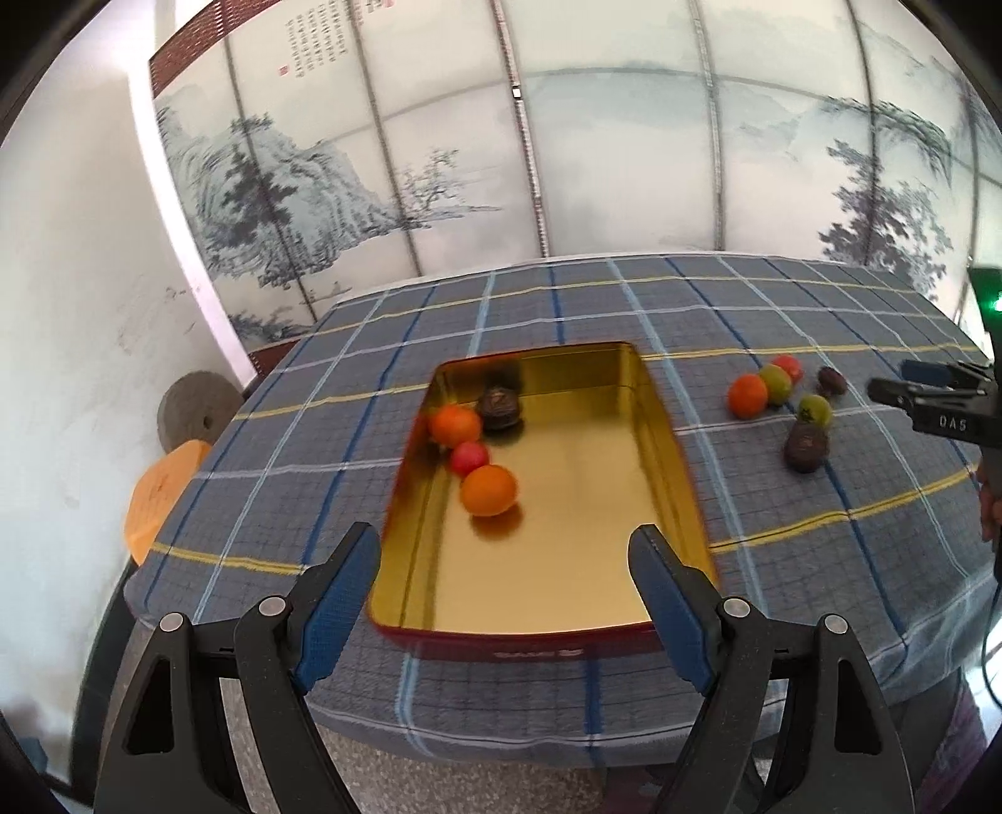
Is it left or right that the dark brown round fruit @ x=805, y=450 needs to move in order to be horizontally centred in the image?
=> Left.
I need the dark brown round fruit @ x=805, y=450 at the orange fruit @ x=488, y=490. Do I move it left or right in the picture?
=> Left.
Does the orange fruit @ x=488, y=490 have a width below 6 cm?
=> Yes.
